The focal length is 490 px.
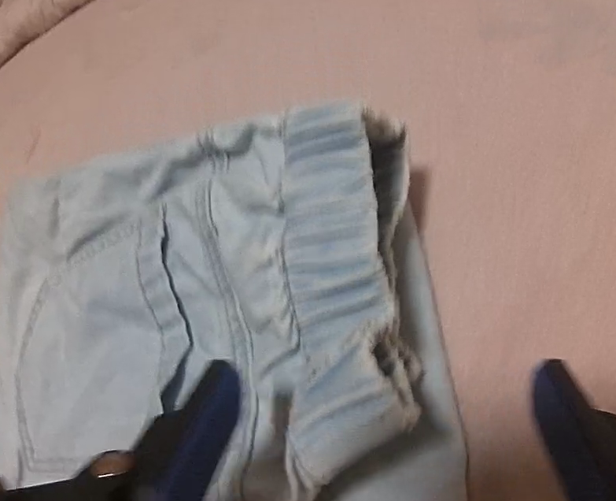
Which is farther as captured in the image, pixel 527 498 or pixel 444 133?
pixel 444 133

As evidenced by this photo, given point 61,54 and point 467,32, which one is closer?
point 467,32

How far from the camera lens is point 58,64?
48.2 cm

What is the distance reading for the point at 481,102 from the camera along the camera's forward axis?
0.187 metres

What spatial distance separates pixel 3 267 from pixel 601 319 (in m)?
0.271

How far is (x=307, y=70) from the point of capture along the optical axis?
0.828 feet

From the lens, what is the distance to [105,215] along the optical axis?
0.636ft

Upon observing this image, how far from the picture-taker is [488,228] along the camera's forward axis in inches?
6.14

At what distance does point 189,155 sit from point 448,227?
98mm

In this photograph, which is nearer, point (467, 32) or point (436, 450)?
point (436, 450)

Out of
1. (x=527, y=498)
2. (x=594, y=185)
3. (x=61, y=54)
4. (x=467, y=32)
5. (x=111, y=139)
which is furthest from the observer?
(x=61, y=54)

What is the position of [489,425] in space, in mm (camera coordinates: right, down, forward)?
(49, 50, 125)

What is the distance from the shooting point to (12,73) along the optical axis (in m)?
0.584

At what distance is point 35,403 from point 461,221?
191 millimetres

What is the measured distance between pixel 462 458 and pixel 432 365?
1.14 inches

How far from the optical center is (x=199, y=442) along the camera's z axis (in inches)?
3.49

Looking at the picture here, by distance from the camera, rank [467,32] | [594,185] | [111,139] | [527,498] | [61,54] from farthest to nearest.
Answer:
[61,54] → [111,139] → [467,32] → [594,185] → [527,498]

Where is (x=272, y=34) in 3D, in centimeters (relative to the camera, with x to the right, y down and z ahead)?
(-2.6, -13.7, 29.2)

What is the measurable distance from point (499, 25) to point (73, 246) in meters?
0.224

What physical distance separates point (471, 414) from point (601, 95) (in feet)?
0.443

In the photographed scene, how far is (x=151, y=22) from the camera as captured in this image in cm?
40.9

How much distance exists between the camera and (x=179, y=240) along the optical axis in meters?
0.173

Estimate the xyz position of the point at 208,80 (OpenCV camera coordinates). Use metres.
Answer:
(-0.066, -0.105, 0.294)
